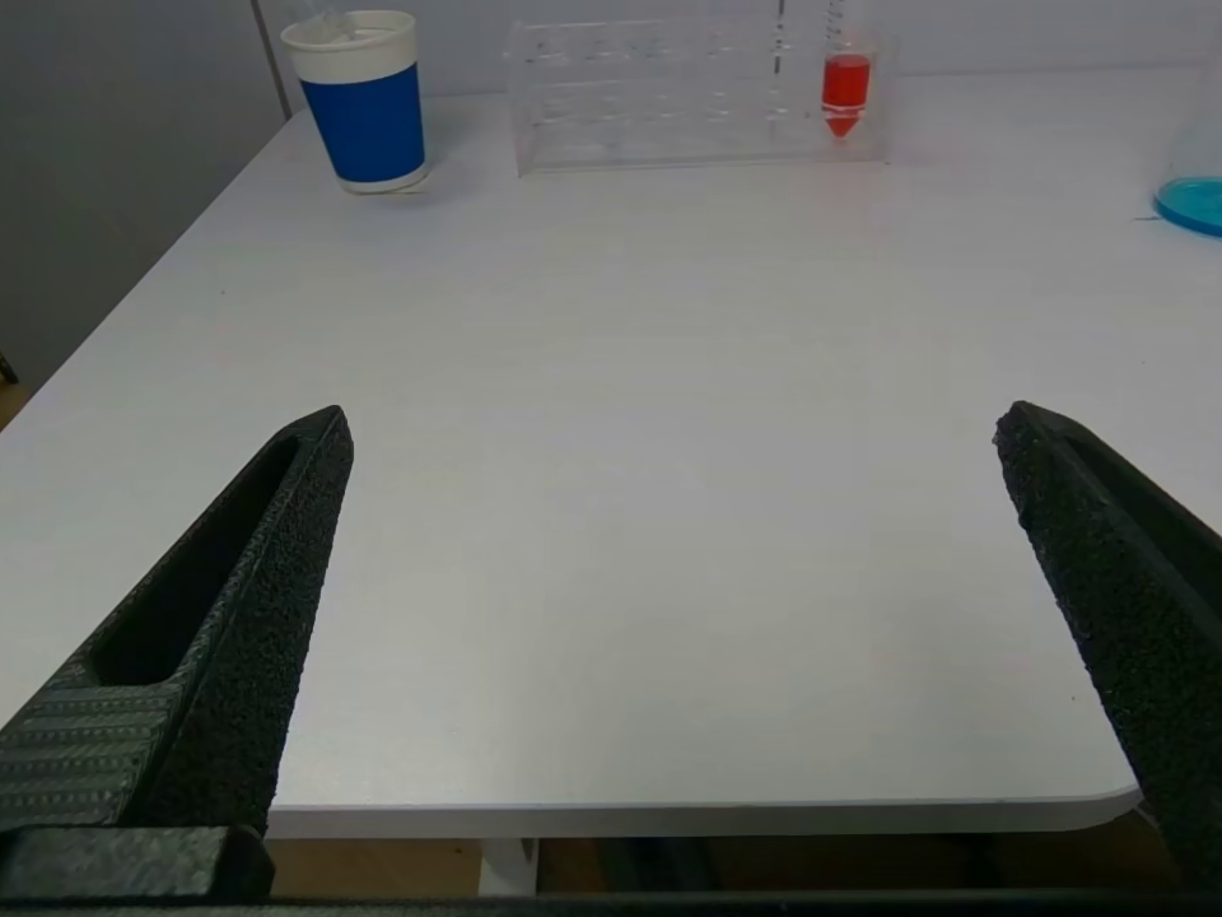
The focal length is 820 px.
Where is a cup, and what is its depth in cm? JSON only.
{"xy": [350, 46], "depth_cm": 46.6}
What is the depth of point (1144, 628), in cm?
8.8
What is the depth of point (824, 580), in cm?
26.8
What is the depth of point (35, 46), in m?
0.713
